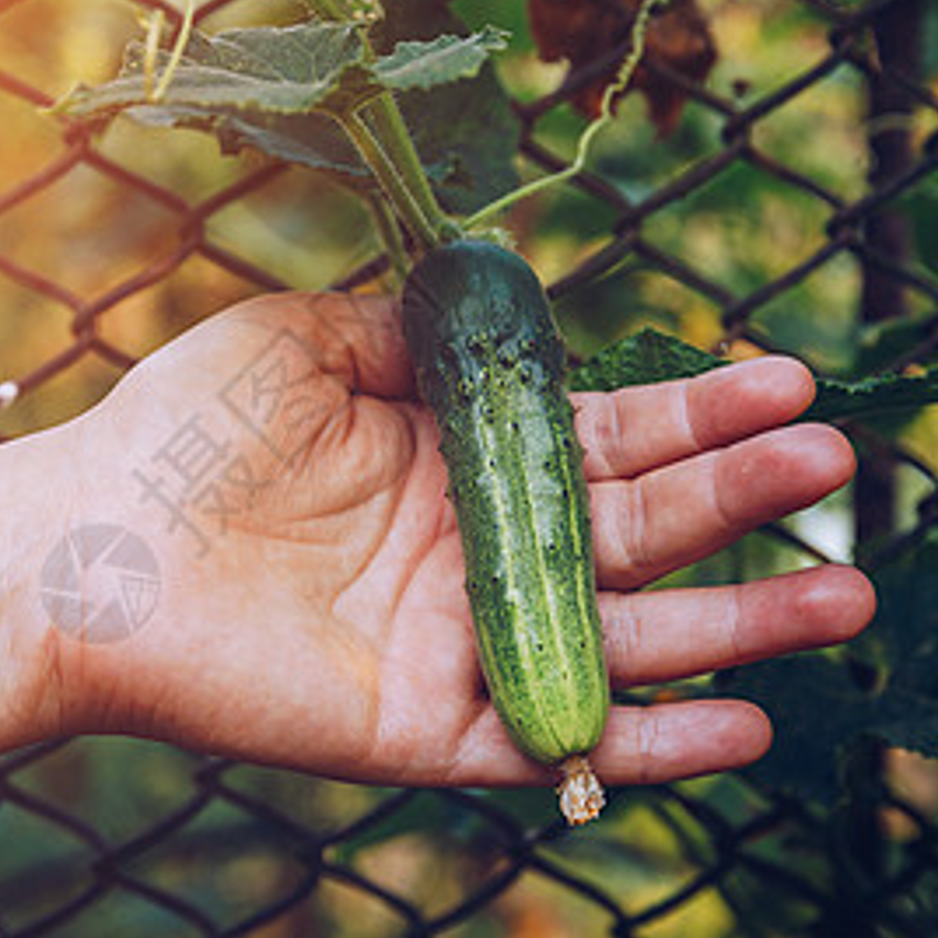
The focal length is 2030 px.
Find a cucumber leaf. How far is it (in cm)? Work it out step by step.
Position in the image: (281, 71)
Edges: (57, 106), (502, 47)
Size in pixels = √((502 − 57)² + (106 − 47)²) = 449 px
Physical size ≈ 9.3 cm
Depth = focal length × physical size ÷ size in pixels = 2030 × 9.3 ÷ 449 = 42.0 cm
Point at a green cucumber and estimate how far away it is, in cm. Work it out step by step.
Position in the image: (516, 502)
Edges: (467, 243), (579, 817)
Size in pixels = √((579 − 467)² + (817 − 243)²) = 585 px
Physical size ≈ 13.3 cm
Depth = focal length × physical size ÷ size in pixels = 2030 × 13.3 ÷ 585 = 46.2 cm
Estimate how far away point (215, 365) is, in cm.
49.3
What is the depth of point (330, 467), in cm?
50.6
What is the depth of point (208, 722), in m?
0.49
